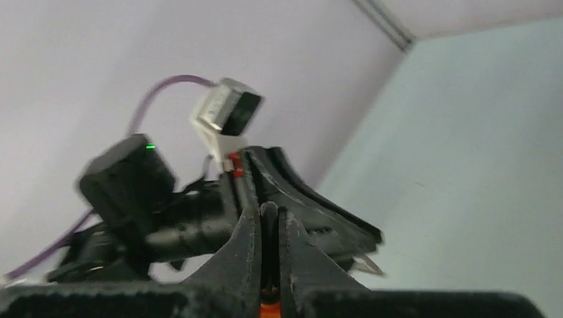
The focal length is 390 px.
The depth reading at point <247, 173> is 297 mm.
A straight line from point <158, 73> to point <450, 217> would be 545 mm long.
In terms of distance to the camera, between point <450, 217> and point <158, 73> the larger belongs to point <158, 73>.
